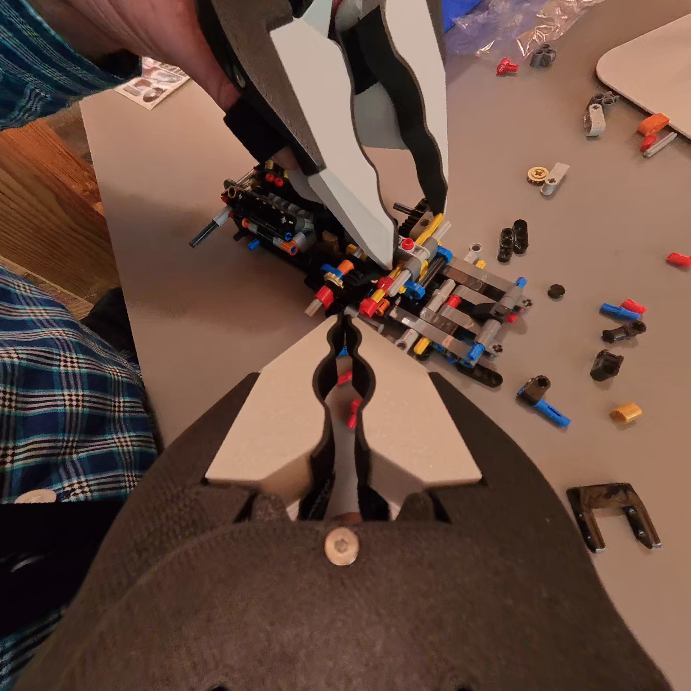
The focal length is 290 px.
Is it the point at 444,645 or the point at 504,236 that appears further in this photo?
the point at 504,236

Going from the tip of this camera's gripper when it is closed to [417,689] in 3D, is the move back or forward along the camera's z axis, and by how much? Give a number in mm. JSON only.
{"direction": "back", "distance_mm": 116}

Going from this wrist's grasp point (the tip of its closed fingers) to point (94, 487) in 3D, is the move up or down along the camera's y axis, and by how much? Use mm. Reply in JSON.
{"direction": "down", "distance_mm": 73}

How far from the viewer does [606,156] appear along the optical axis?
194mm

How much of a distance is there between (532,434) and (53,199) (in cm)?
70.6

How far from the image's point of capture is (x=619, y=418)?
136 millimetres

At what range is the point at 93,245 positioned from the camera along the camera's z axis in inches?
21.48

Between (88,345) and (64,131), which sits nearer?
(88,345)

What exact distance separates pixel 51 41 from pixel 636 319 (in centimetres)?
30.0

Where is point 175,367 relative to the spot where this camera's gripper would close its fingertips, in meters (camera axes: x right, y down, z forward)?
(-0.111, 0.029, 0.035)

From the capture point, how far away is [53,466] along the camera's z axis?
0.372 ft

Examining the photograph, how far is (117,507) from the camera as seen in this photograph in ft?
0.394

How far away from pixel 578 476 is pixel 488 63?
1.061 feet

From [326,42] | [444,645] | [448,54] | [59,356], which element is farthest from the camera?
[448,54]

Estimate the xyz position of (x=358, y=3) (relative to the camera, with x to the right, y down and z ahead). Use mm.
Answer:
(5, -139, 118)

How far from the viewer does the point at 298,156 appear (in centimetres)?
11.3

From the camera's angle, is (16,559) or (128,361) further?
(128,361)

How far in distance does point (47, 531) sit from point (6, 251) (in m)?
0.645

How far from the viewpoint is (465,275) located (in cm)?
16.5

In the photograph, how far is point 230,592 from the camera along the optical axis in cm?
4.4

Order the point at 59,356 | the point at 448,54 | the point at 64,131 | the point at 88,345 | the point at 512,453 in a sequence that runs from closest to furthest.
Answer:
1. the point at 512,453
2. the point at 59,356
3. the point at 88,345
4. the point at 448,54
5. the point at 64,131

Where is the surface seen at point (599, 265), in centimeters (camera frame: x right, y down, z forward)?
(14.6, -4.6, 16.7)

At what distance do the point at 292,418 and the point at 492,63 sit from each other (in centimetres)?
34.0

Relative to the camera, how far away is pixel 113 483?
0.126 m

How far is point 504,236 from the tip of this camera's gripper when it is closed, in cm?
11.5

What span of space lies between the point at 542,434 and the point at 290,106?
175 millimetres

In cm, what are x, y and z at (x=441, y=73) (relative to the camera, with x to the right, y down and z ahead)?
(4.4, -12.4, 13.2)
